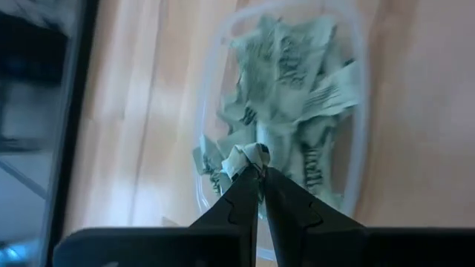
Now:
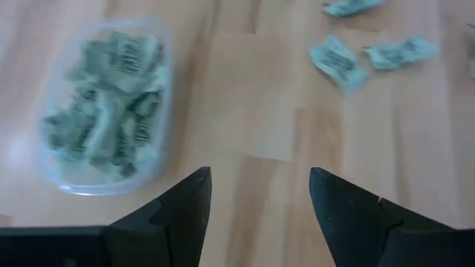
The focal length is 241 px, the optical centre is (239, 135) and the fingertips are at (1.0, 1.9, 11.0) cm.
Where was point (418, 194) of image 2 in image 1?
out of view
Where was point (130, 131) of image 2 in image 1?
[300, 172]
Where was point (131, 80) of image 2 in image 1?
[296, 95]
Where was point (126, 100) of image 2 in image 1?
[291, 127]
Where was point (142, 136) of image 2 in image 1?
[314, 178]
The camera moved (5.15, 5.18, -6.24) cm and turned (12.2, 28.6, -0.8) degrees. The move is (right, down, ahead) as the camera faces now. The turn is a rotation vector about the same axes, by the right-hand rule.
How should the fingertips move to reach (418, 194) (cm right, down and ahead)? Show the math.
Match in image 1: out of view, so can't triangulate
Depth by eye: about 19.1 cm
Right of the camera: about 14.4 cm
Down from the camera: about 4.7 cm
From the fingertips = (right, down, depth) - fingertips = (14.4, 4.7, 19.1) - (1.0, 1.9, 11.0) = (13.4, 2.8, 8.1) cm
Is that point where the fingertips would close? no
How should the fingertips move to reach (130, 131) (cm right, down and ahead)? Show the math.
Match in image 1: (300, 172)
Lens distortion: small
With the camera's turn undone = (300, 172) rotated by (-12.2, -28.6, 0.8) degrees = (176, 228)
Shift in y = 228 - 131 = 97 px
Pixels from centre = 228 - 135 = 93 px
Depth = (focal length * move down - pixels from centre * move ahead) / shift = (241 * 5.18 - 93 * (-6.24)) / 97 = (1248.38 - (-580.32)) / 97 = 1828.7 / 97 = 18.9 cm
Right of the camera = (x - centre x) * depth / focal length = (130 - 239) * 18.9 / 241 = -8.5 cm
Down from the camera = (y - centre y) * depth / focal length = (131 - 135) * 18.9 / 241 = -0.3 cm
From the fingertips = (right, down, depth) - fingertips = (-8.5, -0.3, 18.9) - (1.0, 1.9, 11.0) = (-9.5, -2.2, 7.9) cm
Is that point where the fingertips would close? no
